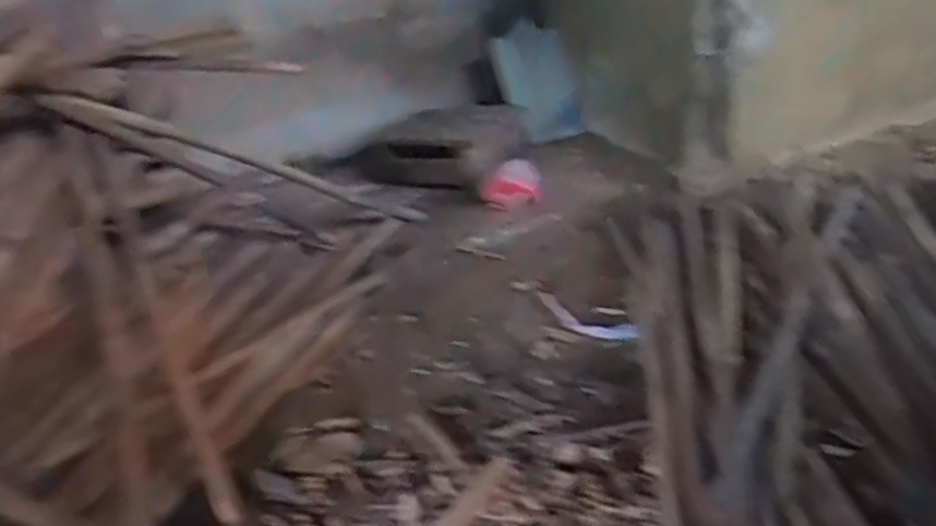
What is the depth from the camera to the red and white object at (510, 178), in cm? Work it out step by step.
Edge pixels: (484, 181), (540, 181)
Actual span across the view ≈ 11.7 cm
Span in pixels = 540 − 484 = 56 px
Focal length ≈ 760 px
Distance from the camera = focal length × actual span ÷ span in pixels = 760 × 11.7 ÷ 56 = 158.8 cm
